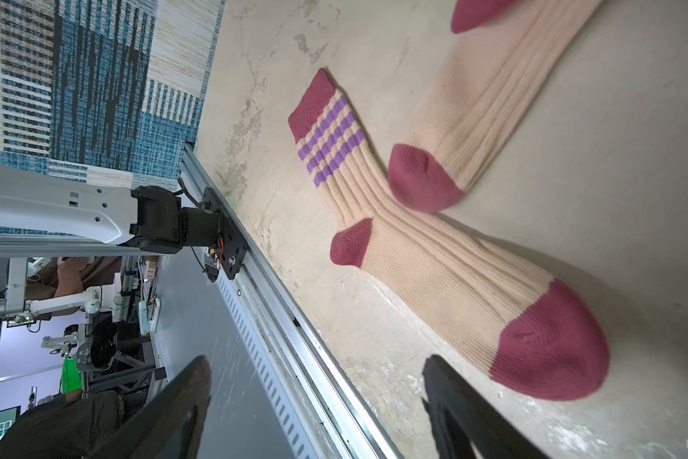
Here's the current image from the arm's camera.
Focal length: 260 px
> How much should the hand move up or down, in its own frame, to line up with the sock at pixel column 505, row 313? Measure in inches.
It's 1.1 in down in the gripper's frame.
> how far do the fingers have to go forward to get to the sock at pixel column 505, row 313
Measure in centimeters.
Roughly 5.9 cm ahead of the tips.
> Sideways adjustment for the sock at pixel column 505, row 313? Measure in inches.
Estimate: 4.6 in to the right.
